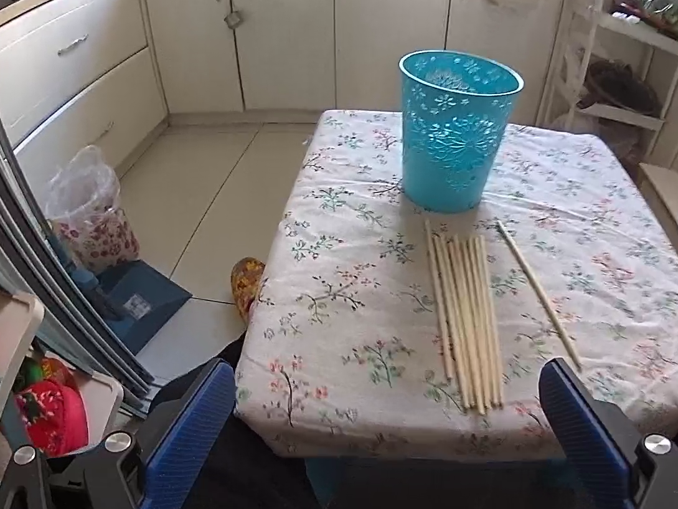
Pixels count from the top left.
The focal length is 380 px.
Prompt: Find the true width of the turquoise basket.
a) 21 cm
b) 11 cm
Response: b)

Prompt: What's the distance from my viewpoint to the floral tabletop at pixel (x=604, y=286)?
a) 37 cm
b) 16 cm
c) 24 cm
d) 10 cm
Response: a)

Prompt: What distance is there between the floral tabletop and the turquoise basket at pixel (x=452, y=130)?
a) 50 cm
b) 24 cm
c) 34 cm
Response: b)

